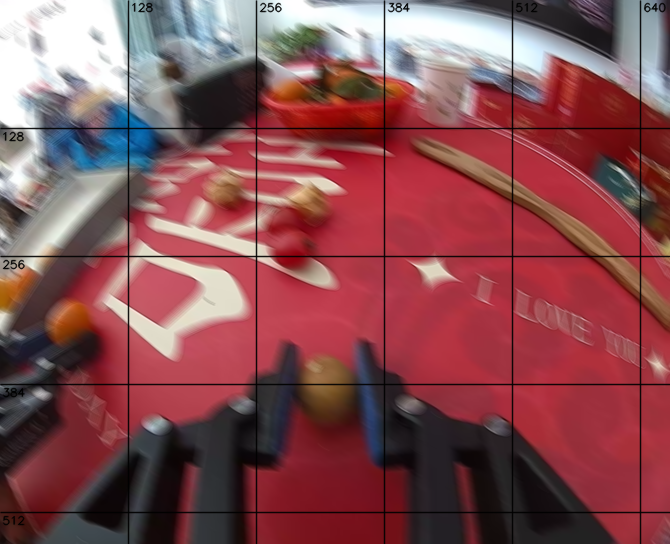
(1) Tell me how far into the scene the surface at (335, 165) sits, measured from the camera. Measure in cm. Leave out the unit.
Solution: 24.6
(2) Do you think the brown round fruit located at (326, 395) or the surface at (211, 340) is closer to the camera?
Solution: brown round fruit located at (326, 395)
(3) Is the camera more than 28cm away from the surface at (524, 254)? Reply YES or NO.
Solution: NO.
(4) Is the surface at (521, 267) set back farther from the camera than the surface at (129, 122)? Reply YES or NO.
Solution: NO.
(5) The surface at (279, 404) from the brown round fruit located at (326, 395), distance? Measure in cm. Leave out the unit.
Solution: 2.3
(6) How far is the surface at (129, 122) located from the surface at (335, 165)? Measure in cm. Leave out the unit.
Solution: 33.9
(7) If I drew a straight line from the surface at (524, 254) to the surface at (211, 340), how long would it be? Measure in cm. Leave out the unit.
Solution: 20.1
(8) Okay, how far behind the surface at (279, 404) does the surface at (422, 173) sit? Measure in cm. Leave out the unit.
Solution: 15.4
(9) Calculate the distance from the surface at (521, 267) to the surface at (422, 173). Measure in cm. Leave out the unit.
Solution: 11.9
